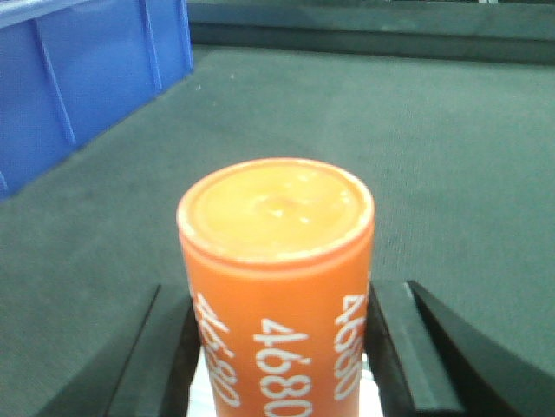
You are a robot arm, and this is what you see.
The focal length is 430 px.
Query: how far away is pixel <92, 169> from the camera in this shot
Use millimetres. Roughly is fine. Return JSON.
Result: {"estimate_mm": 478}
Query: Give the depth of pixel <538, 262> relative to the camera. Use millimetres. Roughly is fine. Return JSON.
Result: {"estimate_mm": 334}
Query: Please determine whether pixel <97, 259> is closer to the camera than pixel <402, 152>. Return JSON.
Result: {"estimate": true}
Query: For this image, determine the depth of pixel <422, 374>. Use millimetres. Roughly is fine. Return JSON.
Result: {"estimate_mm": 74}
Query: How far away does pixel <387, 195> sit from the point where this was shot (millimetres)? Roughly is fine. Return JSON.
Result: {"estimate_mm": 418}
Query: Estimate depth: pixel <499, 229>. Use millimetres. Roughly is fine. Return JSON.
Result: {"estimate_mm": 369}
Query: Can you measure pixel <499, 229> to pixel <387, 195> (millimetres)? Roughly is fine. Return JSON.
Result: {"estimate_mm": 100}
